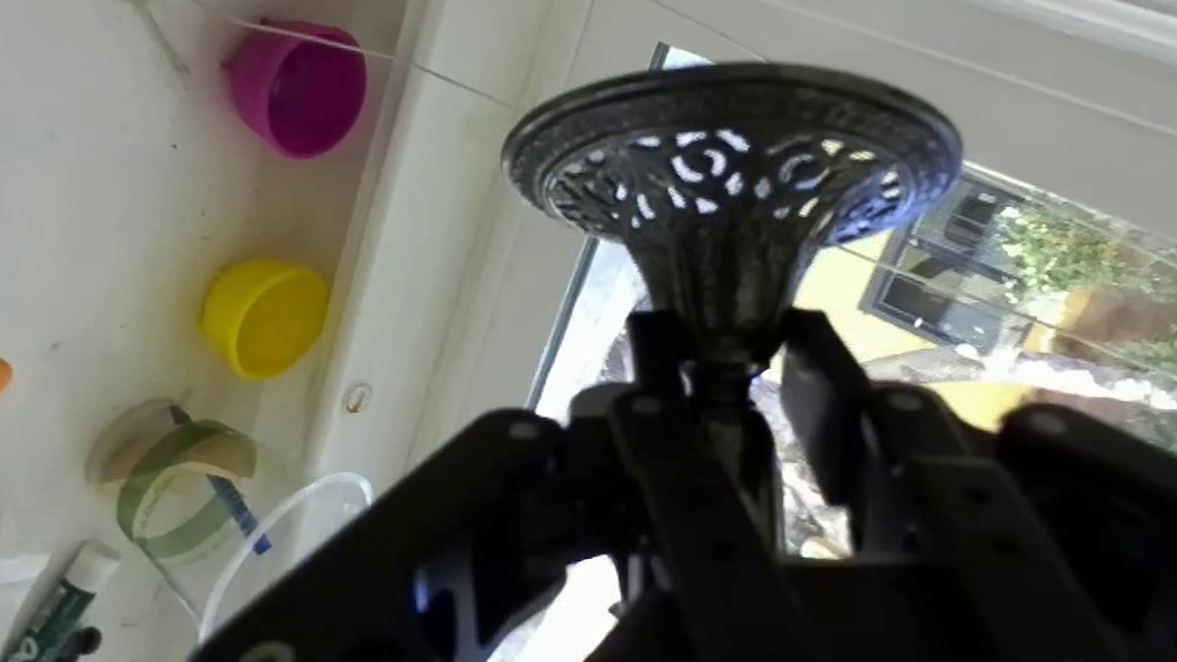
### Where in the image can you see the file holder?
no file holder in this image

### Locate the yellow cup with one point.
(265, 320)

